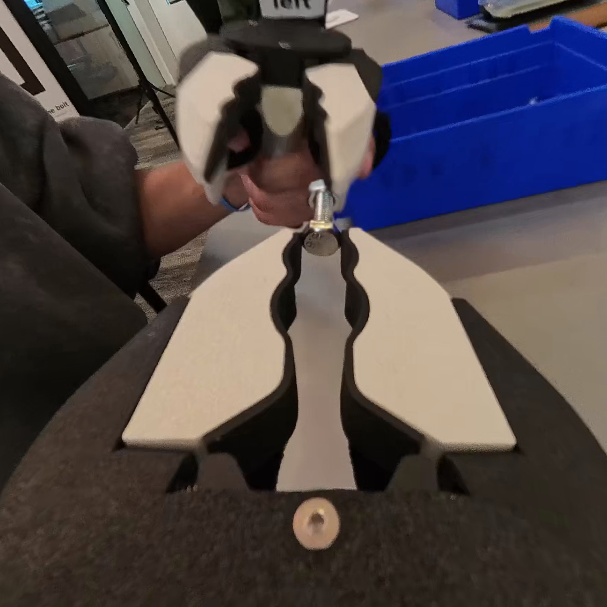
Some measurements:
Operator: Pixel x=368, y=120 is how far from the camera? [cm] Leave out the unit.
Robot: 14.9
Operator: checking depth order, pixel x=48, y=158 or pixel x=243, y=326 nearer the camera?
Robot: pixel x=243, y=326
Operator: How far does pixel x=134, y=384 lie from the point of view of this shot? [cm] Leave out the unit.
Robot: 7.6
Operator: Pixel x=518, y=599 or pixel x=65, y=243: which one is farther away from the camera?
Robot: pixel x=65, y=243
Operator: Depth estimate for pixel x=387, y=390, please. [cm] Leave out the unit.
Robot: 7.3
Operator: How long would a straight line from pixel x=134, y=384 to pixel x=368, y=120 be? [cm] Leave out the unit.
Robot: 13.2
